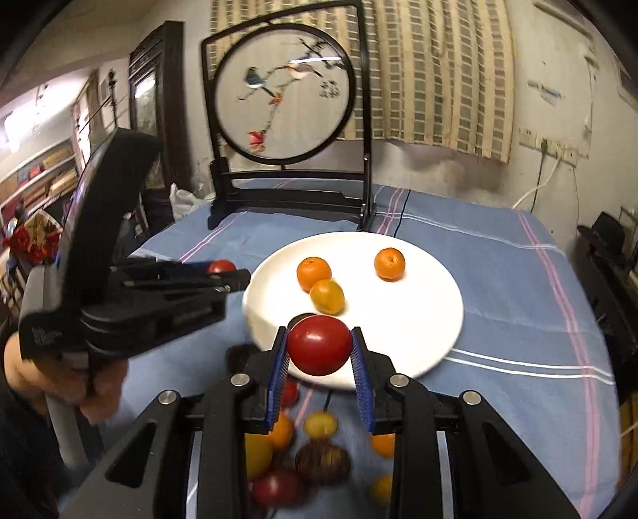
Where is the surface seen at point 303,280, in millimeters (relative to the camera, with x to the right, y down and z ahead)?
(-21, 11, 303)

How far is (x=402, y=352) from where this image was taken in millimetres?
235

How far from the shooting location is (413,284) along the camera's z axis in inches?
12.47

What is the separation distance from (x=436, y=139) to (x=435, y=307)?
855mm

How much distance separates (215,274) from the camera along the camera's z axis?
0.533 feet

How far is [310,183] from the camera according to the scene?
0.68 m

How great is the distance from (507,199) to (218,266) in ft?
3.82

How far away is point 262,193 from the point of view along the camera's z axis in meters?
0.51

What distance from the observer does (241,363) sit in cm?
22.1

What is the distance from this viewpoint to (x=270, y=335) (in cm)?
25.4

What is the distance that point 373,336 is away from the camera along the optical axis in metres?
0.26

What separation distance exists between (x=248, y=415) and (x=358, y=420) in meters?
0.16

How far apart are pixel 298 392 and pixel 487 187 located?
3.643 feet

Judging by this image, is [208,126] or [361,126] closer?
[208,126]

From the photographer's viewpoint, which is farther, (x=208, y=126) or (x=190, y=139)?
(x=190, y=139)

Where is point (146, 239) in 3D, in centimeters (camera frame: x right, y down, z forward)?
(-146.6, -26.9, 168.6)

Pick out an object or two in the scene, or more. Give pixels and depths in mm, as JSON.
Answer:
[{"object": "white plate", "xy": [419, 319], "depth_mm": 270}, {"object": "black-framed embroidered screen", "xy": [285, 96], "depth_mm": 367}]

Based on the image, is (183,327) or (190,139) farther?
(190,139)
